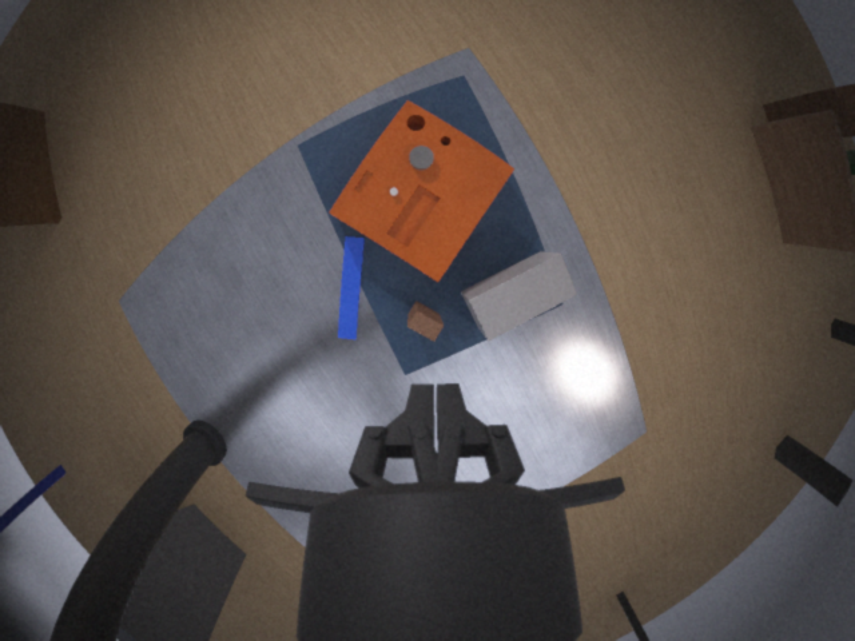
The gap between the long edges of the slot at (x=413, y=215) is 3.0 cm.
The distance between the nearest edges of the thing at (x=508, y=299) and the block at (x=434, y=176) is 3.8 cm.
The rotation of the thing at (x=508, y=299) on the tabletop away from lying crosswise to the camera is 27°.
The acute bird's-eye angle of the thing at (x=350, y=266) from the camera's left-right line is 83°.
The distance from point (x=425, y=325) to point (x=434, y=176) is 17.7 cm.
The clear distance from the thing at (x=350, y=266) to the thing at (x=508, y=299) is 13.6 cm.
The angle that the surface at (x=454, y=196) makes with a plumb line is 90°.
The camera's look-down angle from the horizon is 77°.
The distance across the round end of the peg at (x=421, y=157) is 2.9 cm.
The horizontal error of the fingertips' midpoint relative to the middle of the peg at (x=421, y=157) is 16.0 cm.
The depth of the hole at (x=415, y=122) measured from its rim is 3.1 cm.
